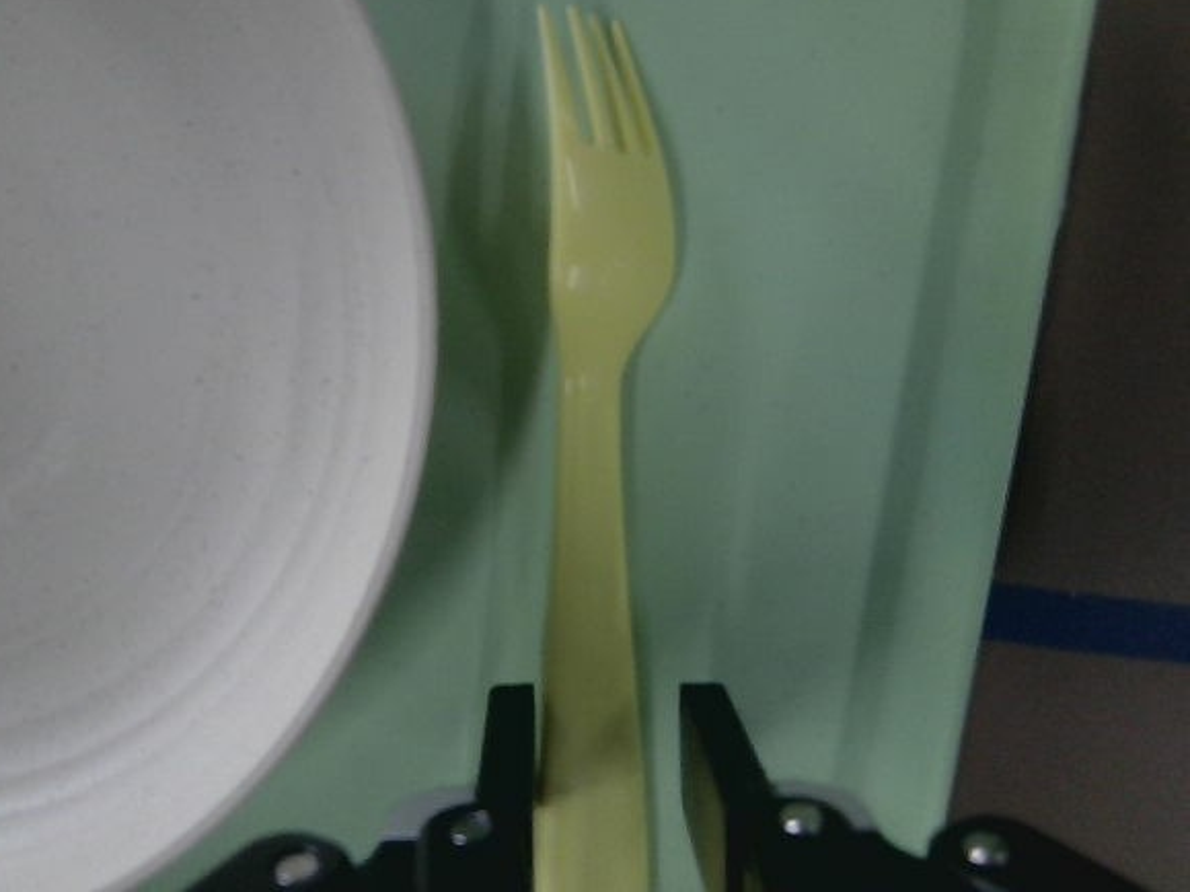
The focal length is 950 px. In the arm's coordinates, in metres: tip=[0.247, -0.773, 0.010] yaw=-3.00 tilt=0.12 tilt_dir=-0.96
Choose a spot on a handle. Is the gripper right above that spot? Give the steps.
Handle: pixel (601, 749)
Where the gripper would land: (607, 742)
Gap right in the image ≈ -0.001 m
Gap up in the image ≈ -0.001 m
Image right, in the arm's axes = (cos(yaw), sin(yaw)) = (cos(-3.00), sin(-3.00)) = (-0.990, -0.141)
Image up, in the arm's axes = (-sin(yaw), cos(yaw)) = (0.141, -0.990)
Move = gap right * image right + gap up * image up = -0.001 * (-0.990, -0.141) + (-0.001) * (0.141, -0.990) = (0.001, 0.001) m
Target = tip + move = (0.247, -0.773) + (0.001, 0.001) = (0.248, -0.772) m
Length of the move = sqrt(0.001^2 + 0.001^2) = 0.001 m
Lined up (within 0.02 m)? 0.001 < 0.02, so yes
